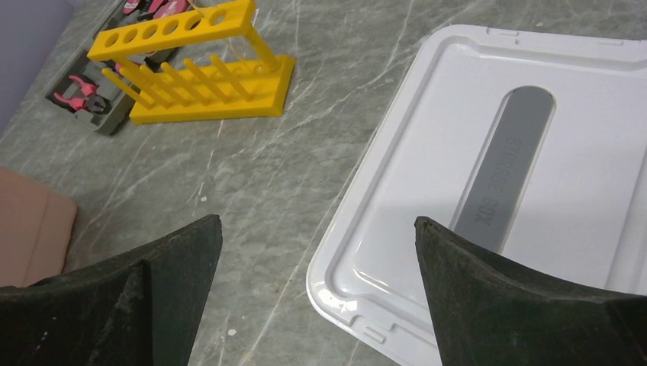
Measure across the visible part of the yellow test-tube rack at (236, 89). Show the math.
Physical size: about 20.7 cm
Edge pixels: (120, 66), (289, 56)
Apparent size = sqrt((289 - 120)^2 + (66 - 56)^2) = 169 px
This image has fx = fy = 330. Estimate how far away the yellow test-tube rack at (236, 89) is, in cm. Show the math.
Distance = focal length * physical size / apparent size = 330 * 20.7 / 169 = 40.4 cm
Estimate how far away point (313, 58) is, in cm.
38.4
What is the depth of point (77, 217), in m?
0.422
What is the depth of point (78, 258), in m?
0.390
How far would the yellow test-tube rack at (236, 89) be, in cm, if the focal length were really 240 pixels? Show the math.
Distance = focal length * physical size / apparent size = 240 * 20.7 / 169 = 29.4 cm
